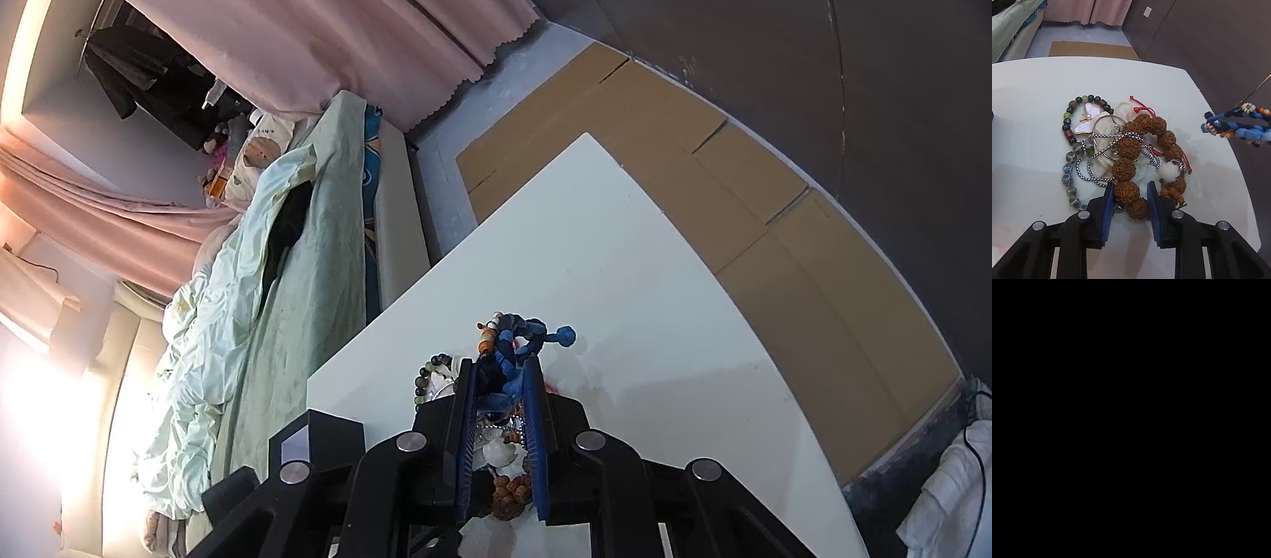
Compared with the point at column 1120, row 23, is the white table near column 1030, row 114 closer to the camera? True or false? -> True.
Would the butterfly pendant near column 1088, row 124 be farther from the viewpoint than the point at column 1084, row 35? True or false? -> False.
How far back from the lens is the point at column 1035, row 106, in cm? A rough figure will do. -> 14 cm.
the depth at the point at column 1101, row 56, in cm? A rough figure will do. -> 99 cm.
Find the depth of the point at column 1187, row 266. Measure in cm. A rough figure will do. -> 4 cm.
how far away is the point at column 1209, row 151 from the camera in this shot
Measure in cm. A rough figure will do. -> 19 cm.
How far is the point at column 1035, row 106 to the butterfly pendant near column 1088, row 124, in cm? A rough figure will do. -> 6 cm.
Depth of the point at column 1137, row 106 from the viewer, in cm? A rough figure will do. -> 19 cm.
